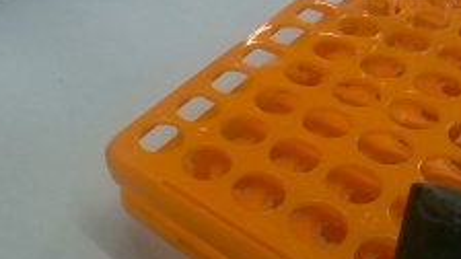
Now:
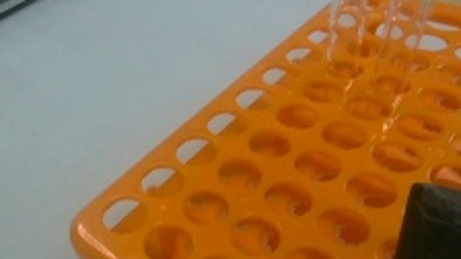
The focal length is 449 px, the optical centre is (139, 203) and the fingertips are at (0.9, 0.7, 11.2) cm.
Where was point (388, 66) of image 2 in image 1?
[427, 4]
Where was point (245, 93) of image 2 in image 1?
[281, 30]
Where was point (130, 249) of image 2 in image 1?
[168, 167]
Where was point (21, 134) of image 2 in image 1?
[47, 83]
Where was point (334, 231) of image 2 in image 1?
[375, 151]
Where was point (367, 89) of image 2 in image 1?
[405, 25]
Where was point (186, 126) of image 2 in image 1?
[222, 59]
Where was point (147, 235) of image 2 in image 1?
[184, 155]
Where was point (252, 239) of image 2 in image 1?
[292, 157]
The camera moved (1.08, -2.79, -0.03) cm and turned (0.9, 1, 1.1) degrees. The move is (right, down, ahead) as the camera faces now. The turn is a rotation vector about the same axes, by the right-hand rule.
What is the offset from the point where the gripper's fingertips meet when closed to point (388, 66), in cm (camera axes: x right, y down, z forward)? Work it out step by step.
Same point in image 1: (427, 4)
Lens distortion: small
Corrected for the turn = (427, 4) rotated by (-0.9, -1, -1.1) degrees = (410, 9)
Disparity in y = 9 - 66 = -57 px
Pixels from centre = 9 - 203 = -194 px
Depth = (focal length · move down - pixels from centre · move ahead) / disparity = (449 · (-2.79) - (-194) · (-0.03)) / (-57) = (-1252.71 - 5.82) / (-57) = -1258.53 / (-57) = 22.1 cm
Right of the camera ≈ 12.4 cm
Down from the camera ≈ -6.8 cm
Offset = (right, down, depth) - fingertips = (12.4, -6.8, 22.1) - (0.9, 0.7, 11.2) = (11.5, -7.5, 10.9) cm
Between the fingers? no
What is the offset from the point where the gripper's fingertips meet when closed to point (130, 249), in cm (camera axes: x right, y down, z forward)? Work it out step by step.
Same point in image 1: (168, 167)
Lens distortion: small
Corrected for the turn = (168, 167) rotated by (-0.9, -1, -1.1) degrees = (159, 174)
Disparity in y = 174 - 249 = -75 px
Pixels from centre = 174 - 203 = -29 px
Depth = (focal length · move down - pixels from centre · move ahead) / disparity = (449 · (-2.79) - (-29) · (-0.03)) / (-75) = (-1252.71 - 0.87) / (-75) = -1253.58 / (-75) = 16.7 cm
Right of the camera = (x - centre x) · depth / focal length = (130 - 139) · 16.7 / 449 = -0.3 cm
Down from the camera = (y - centre y) · depth / focal length = (249 - 203) · 16.7 / 449 = 1.7 cm
Offset = (right, down, depth) - fingertips = (-0.3, 1.7, 16.7) - (0.9, 0.7, 11.2) = (-1.2, 1.0, 5.5) cm
Between the fingers? no
